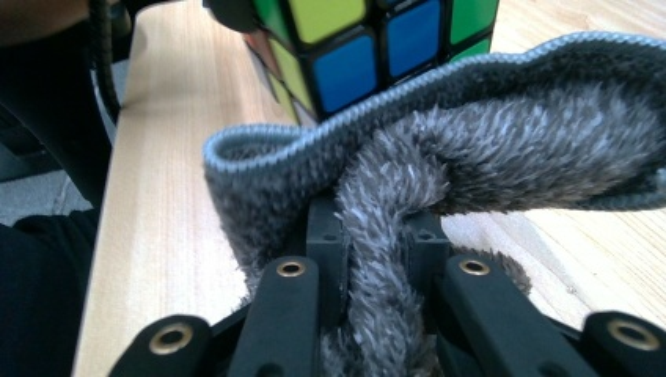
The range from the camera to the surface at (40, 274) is 0.22 metres.
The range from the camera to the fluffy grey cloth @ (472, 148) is 0.09 metres.
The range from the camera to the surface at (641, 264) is 0.17 metres.
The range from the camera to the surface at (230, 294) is 0.17 metres.
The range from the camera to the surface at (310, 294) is 0.06 metres.
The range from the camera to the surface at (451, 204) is 0.10 metres.
